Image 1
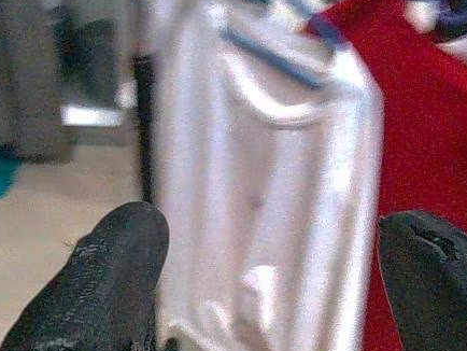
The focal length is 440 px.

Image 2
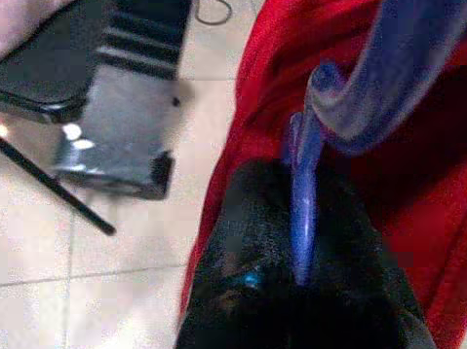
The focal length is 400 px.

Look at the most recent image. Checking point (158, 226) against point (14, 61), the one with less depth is point (14, 61).
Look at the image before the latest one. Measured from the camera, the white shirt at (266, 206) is four hundred thirty-nine millimetres away.
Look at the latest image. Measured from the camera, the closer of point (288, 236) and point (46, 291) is point (288, 236).
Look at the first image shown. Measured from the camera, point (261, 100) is four hundred twenty-one millimetres away.
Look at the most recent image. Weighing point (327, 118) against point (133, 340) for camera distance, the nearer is point (327, 118).
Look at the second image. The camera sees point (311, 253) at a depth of sixty millimetres.
